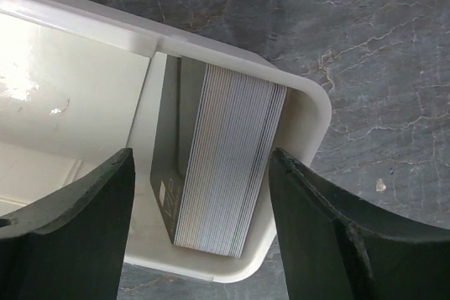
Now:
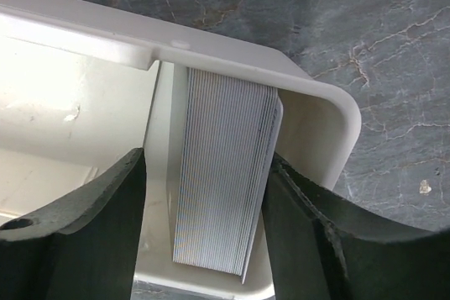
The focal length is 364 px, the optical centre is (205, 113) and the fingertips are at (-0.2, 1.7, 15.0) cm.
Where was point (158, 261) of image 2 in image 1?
[148, 245]
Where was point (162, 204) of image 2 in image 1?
[148, 195]
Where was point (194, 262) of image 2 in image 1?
[193, 245]
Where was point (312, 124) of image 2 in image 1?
[290, 122]
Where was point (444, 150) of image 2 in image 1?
[397, 151]
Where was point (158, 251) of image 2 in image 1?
[144, 235]
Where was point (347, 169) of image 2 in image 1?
[314, 167]
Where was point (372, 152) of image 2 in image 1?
[336, 152]
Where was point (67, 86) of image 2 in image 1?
[58, 78]
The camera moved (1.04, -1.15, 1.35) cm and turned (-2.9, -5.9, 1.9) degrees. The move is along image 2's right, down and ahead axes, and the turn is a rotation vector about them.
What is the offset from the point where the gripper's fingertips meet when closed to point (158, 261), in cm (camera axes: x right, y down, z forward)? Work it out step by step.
Same point in image 1: (148, 245)
Lens distortion: small
With the camera's turn undone = (148, 245) rotated by (2.9, 5.9, -1.9) degrees = (191, 224)
Shift in y = 224 - 261 = -37 px
Pixels from centre = 224 - 113 = 111 px
Depth = (focal length * move down - pixels from centre * move ahead) / shift = (364 * (-1.15) - 111 * 1.35) / (-37) = (-418.6 - 149.85) / (-37) = -568.45 / (-37) = 15.4 cm
Right of the camera = (x - centre x) * depth / focal length = (158 - 205) * 15.4 / 364 = -2.0 cm
Down from the camera = (y - centre y) * depth / focal length = (261 - 113) * 15.4 / 364 = 6.3 cm
From the fingertips = (right, down, depth) - fingertips = (-2.0, 6.3, 15.4) - (-0.2, 1.7, 15.0) = (-1.8, 4.6, 0.4) cm
Would closing now pinch that exact spot? no
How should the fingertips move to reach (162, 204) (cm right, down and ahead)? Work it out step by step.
Same point in image 1: (148, 195)
Lens distortion: small
With the camera's turn undone = (148, 195) rotated by (2.9, 5.9, -1.9) degrees = (189, 176)
Shift in y = 176 - 204 = -28 px
Pixels from centre = 176 - 113 = 63 px
Depth = (focal length * move down - pixels from centre * move ahead) / shift = (364 * (-1.15) - 63 * 1.35) / (-28) = (-418.6 - 85.05) / (-28) = -503.65 / (-28) = 18.0 cm
Right of the camera = (x - centre x) * depth / focal length = (162 - 205) * 18.0 / 364 = -2.1 cm
Down from the camera = (y - centre y) * depth / focal length = (204 - 113) * 18.0 / 364 = 4.5 cm
From the fingertips = (right, down, depth) - fingertips = (-2.1, 4.5, 18.0) - (-0.2, 1.7, 15.0) = (-1.9, 2.8, 3.0) cm
Would closing now pinch that exact spot? no
